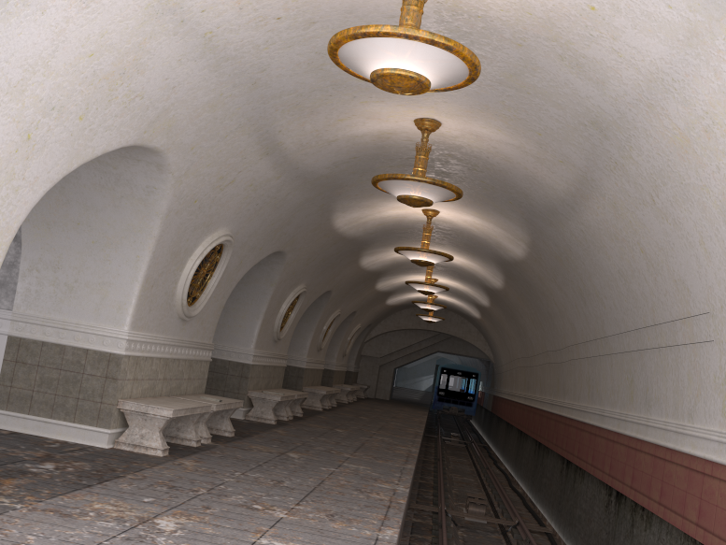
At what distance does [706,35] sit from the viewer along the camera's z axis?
480 centimetres

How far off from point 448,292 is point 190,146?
1896 cm

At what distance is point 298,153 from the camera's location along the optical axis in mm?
9647

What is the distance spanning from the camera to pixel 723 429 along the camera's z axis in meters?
6.66

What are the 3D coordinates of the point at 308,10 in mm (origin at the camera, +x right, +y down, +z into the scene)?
(-412, -1986, 6352)

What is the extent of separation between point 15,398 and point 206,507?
11.1ft

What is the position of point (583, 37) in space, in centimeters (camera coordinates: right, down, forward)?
(155, -164, 587)

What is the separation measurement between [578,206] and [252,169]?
12.1 ft

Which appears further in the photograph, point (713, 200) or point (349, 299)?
point (349, 299)

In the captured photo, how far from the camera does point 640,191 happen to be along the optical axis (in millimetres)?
7377

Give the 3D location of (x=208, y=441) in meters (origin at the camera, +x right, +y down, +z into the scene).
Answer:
(-1.93, 2.12, 10.30)

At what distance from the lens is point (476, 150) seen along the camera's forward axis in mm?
9738

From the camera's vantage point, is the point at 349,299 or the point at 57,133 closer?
the point at 57,133

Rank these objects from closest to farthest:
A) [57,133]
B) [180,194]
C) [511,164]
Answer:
[57,133], [180,194], [511,164]

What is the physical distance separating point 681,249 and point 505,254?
25.8ft

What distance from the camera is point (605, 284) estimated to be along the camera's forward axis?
33.8 feet

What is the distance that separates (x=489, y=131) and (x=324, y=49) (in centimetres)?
249

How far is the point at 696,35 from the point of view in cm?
487

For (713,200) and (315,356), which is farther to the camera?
(315,356)

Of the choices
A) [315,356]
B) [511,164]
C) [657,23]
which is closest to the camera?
[657,23]

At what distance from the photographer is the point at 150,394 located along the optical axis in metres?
9.60

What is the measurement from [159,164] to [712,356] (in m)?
5.20

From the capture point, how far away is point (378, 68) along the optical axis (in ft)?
17.4
